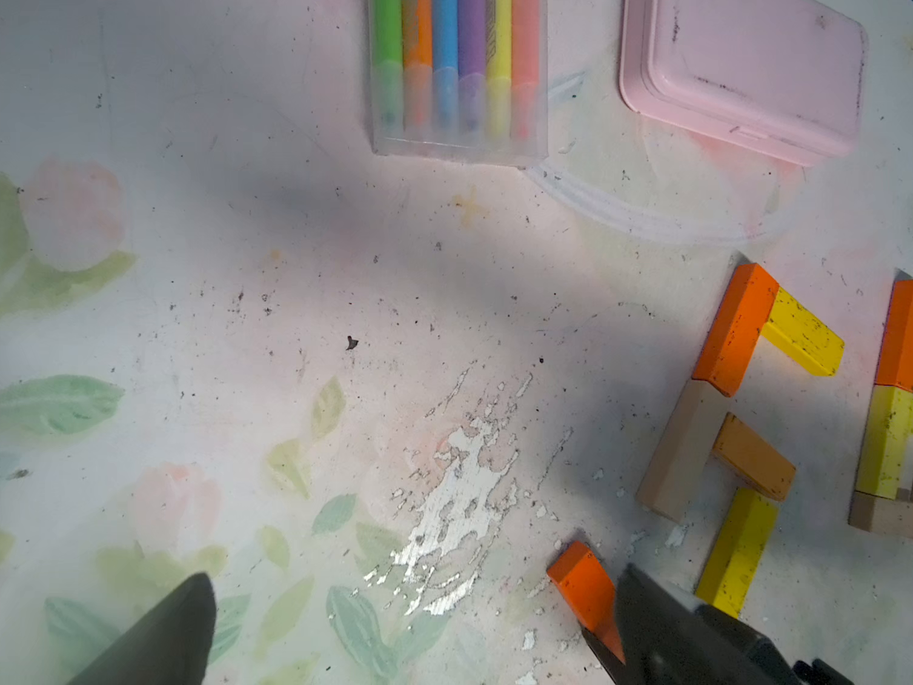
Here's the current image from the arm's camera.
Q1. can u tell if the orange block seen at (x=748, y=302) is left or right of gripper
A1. right

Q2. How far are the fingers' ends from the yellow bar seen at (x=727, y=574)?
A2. 31.7 cm

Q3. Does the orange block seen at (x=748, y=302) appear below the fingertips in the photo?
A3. no

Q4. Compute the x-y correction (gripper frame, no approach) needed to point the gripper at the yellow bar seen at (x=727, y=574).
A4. 22.6 cm to the right, then 18.2 cm down

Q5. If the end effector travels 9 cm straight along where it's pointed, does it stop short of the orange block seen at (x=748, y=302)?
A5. yes

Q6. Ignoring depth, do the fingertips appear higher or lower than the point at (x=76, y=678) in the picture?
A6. higher

